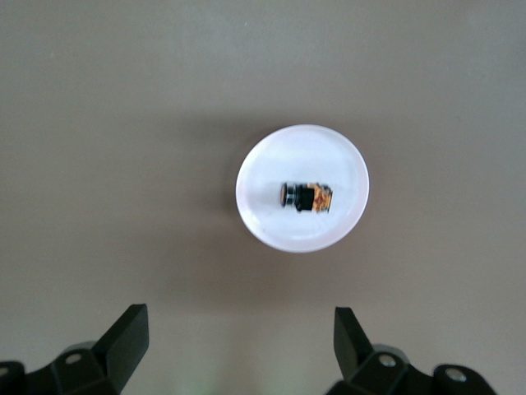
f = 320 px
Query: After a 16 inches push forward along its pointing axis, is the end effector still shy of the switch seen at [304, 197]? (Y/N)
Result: N
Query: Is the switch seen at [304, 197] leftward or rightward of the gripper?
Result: right
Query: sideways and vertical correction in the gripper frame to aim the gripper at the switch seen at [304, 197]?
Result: right by 2.6 inches, up by 1.2 inches
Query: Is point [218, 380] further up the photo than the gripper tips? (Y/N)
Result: N
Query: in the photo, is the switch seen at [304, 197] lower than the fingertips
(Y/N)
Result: N
